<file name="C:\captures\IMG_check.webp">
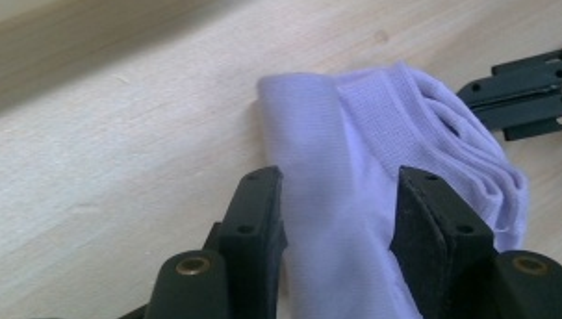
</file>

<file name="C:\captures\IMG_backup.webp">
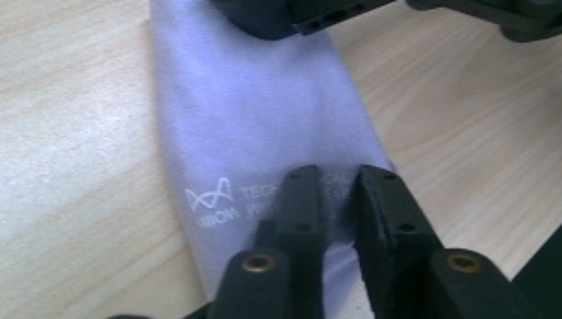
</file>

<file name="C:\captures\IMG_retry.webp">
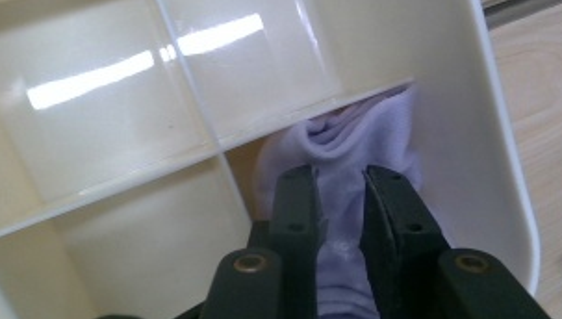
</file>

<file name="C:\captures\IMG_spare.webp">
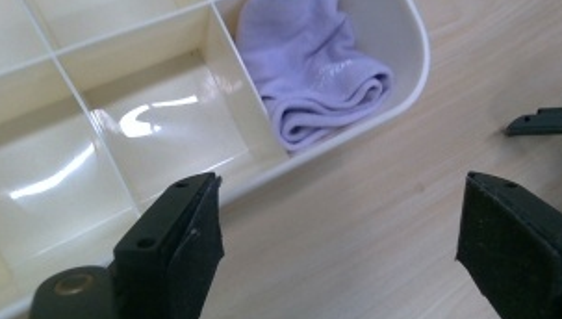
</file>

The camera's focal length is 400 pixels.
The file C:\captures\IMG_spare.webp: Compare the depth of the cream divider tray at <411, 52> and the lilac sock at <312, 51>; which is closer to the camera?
The cream divider tray
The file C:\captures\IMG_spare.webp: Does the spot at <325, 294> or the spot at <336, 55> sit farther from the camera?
The spot at <325, 294>
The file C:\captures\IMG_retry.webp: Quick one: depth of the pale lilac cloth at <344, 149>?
Approx. 0.096 m
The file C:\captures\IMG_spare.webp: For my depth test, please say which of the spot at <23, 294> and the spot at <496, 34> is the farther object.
The spot at <496, 34>
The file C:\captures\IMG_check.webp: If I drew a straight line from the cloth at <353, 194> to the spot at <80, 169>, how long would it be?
Approx. 0.087 m
